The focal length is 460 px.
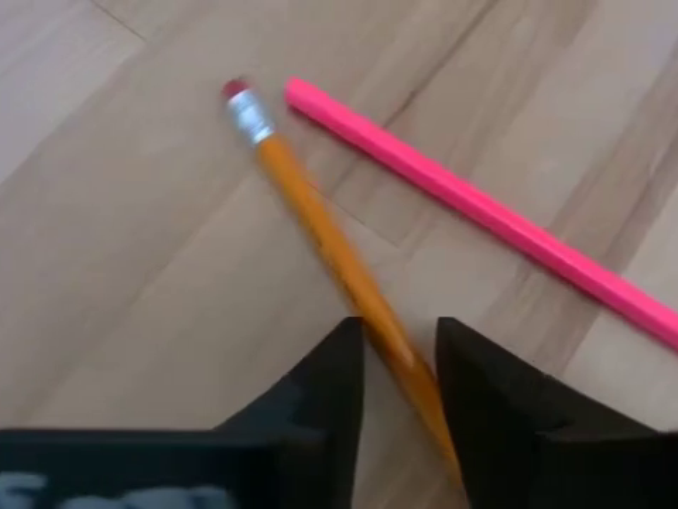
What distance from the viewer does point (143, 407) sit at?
104mm

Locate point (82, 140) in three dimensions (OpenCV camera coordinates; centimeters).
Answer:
(-6.5, -2.9, 11.7)

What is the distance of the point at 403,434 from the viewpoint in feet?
0.340

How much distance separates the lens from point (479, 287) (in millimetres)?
112

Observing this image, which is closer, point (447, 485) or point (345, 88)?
point (447, 485)

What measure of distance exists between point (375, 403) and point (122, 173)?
83 millimetres

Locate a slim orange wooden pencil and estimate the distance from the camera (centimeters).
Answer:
(324, 232), 10.8 centimeters

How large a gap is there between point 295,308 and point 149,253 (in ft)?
0.124

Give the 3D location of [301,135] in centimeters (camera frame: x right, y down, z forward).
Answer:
(-1.0, -3.1, 11.9)

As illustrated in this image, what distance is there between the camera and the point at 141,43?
122 mm

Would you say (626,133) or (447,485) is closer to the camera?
(447,485)

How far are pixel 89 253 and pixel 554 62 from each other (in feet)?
0.434

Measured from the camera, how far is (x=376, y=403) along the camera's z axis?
0.344 feet

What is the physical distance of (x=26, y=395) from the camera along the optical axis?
104mm

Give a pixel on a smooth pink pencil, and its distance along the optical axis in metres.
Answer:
[536,242], 0.109 metres

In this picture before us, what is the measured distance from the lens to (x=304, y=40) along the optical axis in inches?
4.89

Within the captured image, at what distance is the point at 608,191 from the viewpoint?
118mm

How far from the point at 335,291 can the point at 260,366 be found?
2.5 cm
